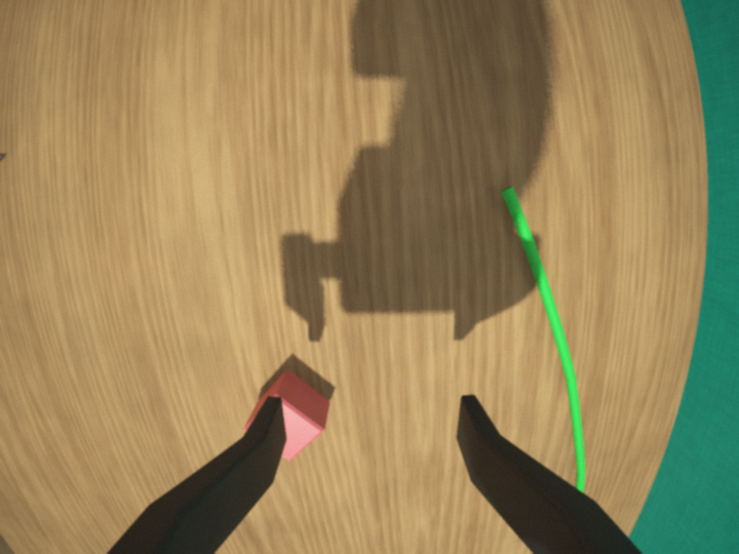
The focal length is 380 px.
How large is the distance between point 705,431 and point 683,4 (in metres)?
0.612

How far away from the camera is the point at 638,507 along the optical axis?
0.707 ft

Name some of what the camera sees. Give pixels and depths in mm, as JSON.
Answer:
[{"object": "block", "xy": [297, 411], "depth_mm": 161}]

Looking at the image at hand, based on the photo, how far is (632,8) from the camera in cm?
14.1

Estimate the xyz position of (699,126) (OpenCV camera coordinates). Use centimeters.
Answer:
(19.7, -9.0, 15.5)

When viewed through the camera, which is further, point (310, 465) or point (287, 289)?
point (310, 465)

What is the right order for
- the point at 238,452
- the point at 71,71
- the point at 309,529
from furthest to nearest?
the point at 309,529 → the point at 71,71 → the point at 238,452

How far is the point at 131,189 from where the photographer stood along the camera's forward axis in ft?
0.545

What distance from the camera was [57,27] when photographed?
0.143 m

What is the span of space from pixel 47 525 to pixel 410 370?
41.9 centimetres

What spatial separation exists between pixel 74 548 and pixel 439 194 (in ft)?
1.555

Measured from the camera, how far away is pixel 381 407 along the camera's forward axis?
19.0cm

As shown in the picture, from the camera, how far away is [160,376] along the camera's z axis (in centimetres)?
18.8

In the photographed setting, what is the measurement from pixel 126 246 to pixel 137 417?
0.107 metres

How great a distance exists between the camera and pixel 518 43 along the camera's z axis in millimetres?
150

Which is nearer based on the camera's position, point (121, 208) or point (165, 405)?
point (121, 208)

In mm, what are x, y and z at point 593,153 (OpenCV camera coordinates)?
(112, -62, 161)

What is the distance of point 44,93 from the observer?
152mm
